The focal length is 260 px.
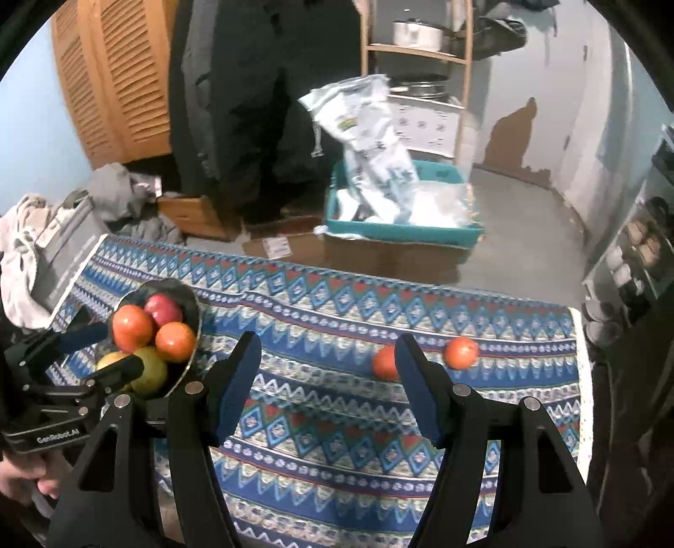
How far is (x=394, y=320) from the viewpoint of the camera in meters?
0.363

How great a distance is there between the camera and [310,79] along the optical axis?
1.548 ft

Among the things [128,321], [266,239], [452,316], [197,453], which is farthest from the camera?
[266,239]

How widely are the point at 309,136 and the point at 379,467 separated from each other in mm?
655

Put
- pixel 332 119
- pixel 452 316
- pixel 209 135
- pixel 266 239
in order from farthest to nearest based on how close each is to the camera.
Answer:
pixel 266 239
pixel 209 135
pixel 332 119
pixel 452 316

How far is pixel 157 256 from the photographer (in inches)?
18.65

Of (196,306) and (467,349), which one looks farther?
(196,306)

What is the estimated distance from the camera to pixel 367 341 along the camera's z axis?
35.4cm

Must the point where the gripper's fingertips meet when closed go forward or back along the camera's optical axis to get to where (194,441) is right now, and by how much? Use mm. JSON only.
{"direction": "back", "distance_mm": 77}

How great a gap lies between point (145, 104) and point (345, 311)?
2.875ft

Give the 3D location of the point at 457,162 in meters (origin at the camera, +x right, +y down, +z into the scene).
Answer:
(0.396, -0.332, 0.661)

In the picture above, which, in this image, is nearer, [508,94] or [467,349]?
[467,349]

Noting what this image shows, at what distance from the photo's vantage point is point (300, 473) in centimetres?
24.2

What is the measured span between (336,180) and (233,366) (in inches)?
23.85

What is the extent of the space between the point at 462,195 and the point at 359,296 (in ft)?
1.027

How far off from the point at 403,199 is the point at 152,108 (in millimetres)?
812

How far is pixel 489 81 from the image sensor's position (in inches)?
25.27

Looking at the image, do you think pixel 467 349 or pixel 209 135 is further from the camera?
pixel 209 135

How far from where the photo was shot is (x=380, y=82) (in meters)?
0.477

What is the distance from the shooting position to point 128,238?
51.7 cm

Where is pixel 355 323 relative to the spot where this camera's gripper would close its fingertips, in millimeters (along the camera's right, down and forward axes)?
(41, 37, 239)

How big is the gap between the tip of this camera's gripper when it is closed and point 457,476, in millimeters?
94

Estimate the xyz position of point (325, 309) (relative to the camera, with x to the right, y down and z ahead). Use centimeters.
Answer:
(-0.1, 5.4, 38.1)

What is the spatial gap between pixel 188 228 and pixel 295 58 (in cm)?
81.1

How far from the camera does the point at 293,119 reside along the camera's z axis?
54.5cm

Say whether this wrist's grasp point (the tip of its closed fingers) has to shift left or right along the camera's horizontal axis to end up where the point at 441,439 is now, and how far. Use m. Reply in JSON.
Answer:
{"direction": "right", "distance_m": 0.033}

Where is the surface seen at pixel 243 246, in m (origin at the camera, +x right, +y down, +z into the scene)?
(-0.260, -0.083, 0.789)
